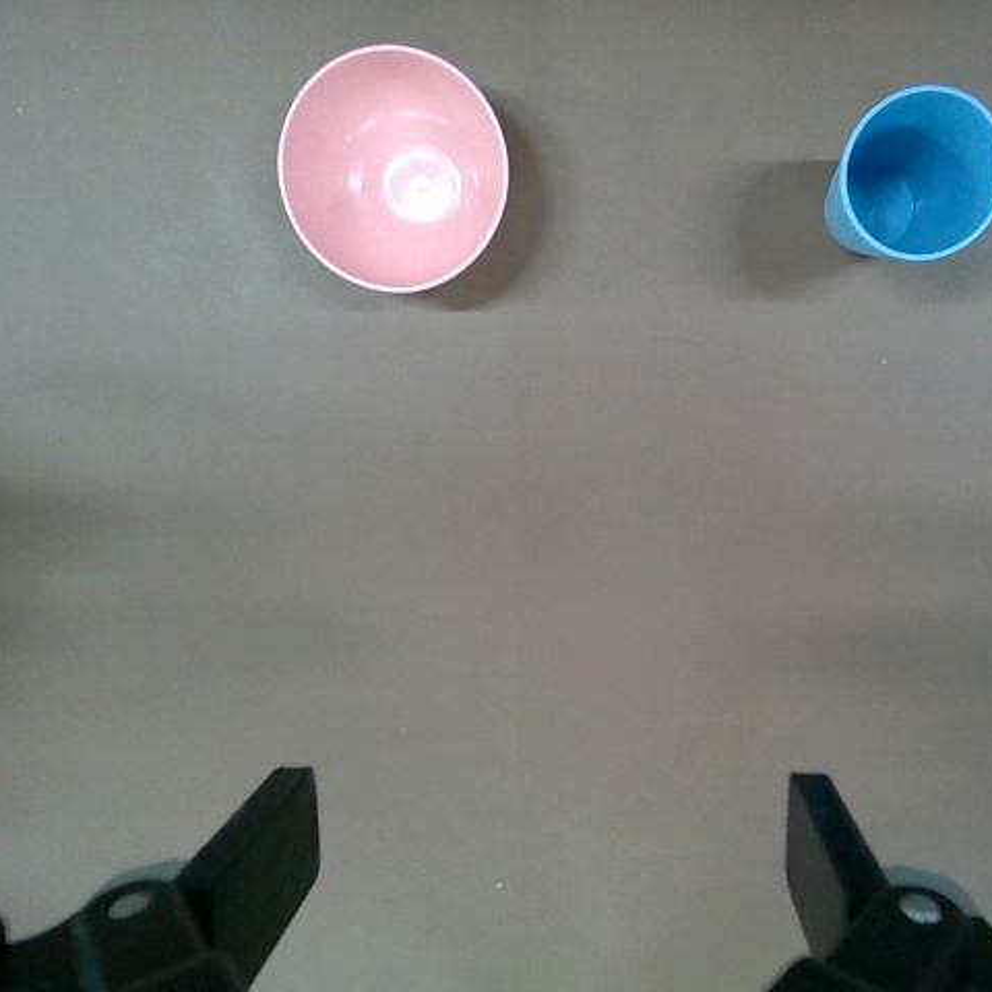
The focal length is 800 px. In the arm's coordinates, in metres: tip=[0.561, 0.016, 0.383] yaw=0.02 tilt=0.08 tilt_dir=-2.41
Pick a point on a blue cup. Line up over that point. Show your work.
Blue cup: at (918, 191)
Where the gripper would land: (626, 491)
Error right in the picture: about 0.181 m
Error up in the picture: about 0.186 m
Picture right, in the arm's axes = (cos(yaw), sin(yaw)) = (cos(0.02), sin(0.02)) = (1.000, 0.020)
Picture up, in the arm's axes = (-sin(yaw), cos(yaw)) = (-0.020, 1.000)
Move = error right * picture right + error up * picture up = 0.181 * (1.000, 0.020) + 0.186 * (-0.020, 1.000) = (0.177, 0.190) m
New position = tip + move = (0.561, 0.016) + (0.177, 0.190) = (0.738, 0.206) m
Length of the move = sqrt(0.177^2 + 0.190^2) = 0.260 m
Lined up before moving (within 0.02 m)? 0.260 >= 0.02, so no
